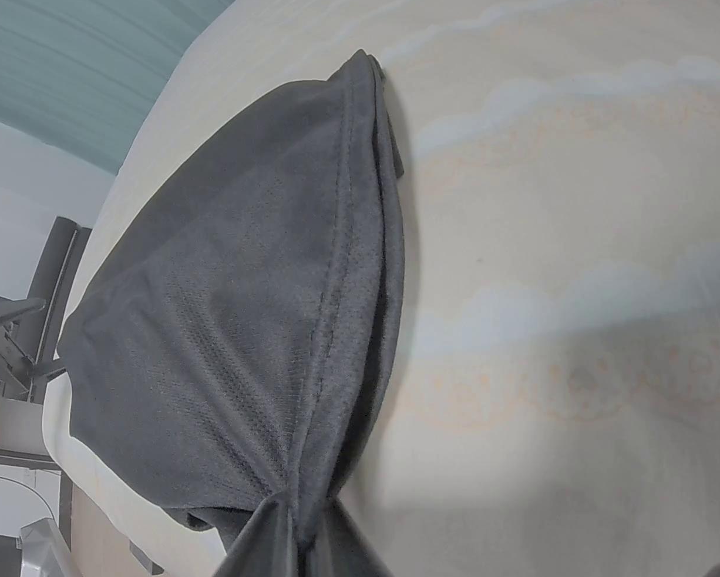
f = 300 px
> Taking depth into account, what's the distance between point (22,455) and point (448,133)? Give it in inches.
98.6 inches
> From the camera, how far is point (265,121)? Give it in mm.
138 millimeters
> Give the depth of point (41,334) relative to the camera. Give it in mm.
1122 millimeters
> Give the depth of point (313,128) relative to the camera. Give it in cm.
12.5 centimeters
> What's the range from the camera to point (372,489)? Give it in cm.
7.1 centimeters
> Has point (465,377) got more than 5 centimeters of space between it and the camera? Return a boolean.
True
